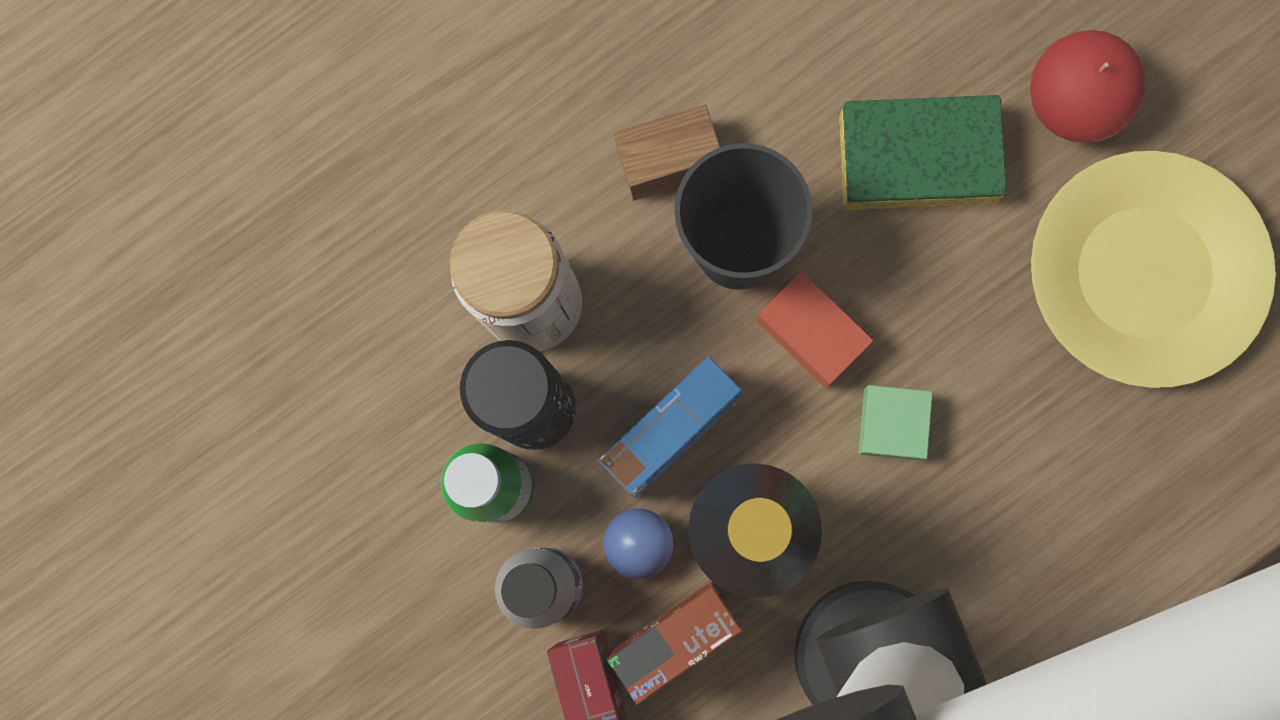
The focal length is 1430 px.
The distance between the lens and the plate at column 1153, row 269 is 0.90 m.
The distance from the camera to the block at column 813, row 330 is 0.88 m.
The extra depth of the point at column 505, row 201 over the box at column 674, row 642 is 0.13 m.
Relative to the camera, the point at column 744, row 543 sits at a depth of 0.68 m.
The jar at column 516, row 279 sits 0.78 m from the camera.
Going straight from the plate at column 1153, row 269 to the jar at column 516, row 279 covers 0.41 m.
